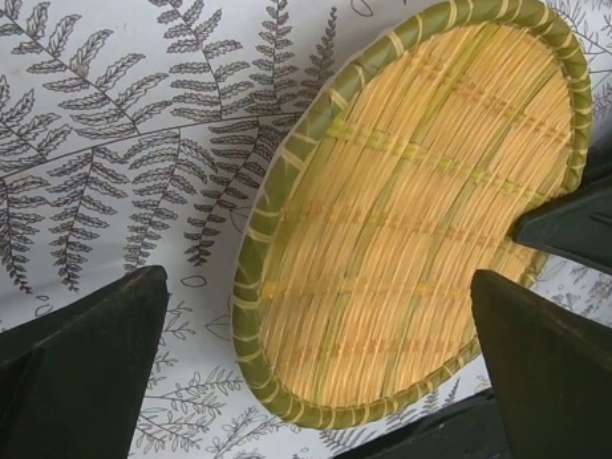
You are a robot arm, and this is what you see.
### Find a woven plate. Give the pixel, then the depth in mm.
(420, 206), 202mm

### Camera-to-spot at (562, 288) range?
~323mm

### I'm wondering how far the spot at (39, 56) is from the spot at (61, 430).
~87mm

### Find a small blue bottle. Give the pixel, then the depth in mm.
Not in view

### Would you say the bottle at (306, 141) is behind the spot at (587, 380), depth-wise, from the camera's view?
Not in this picture

